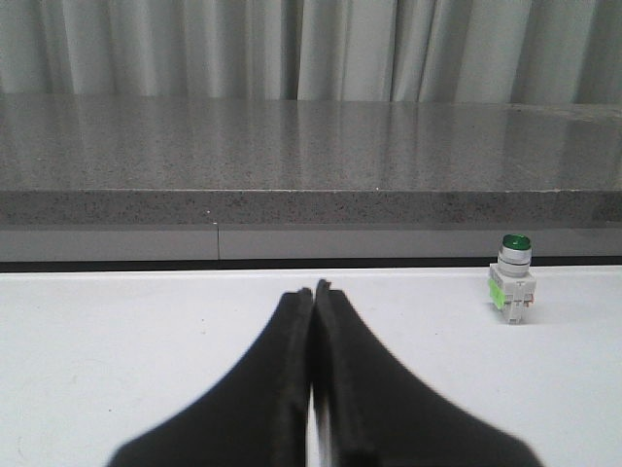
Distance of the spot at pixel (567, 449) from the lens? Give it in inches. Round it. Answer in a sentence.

The range from the camera to the spot at pixel (567, 449) is 13 inches.

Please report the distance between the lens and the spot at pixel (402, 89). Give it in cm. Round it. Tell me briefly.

The spot at pixel (402, 89) sits 111 centimeters from the camera.

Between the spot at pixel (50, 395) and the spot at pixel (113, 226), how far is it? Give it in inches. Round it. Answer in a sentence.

In the real scene, the spot at pixel (113, 226) and the spot at pixel (50, 395) are separated by 8 inches, point to point.

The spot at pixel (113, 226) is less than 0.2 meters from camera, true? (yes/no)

no

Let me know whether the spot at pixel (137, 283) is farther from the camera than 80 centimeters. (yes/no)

no

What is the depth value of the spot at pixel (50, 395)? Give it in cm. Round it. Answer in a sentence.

The spot at pixel (50, 395) has a depth from the camera of 35 centimeters.

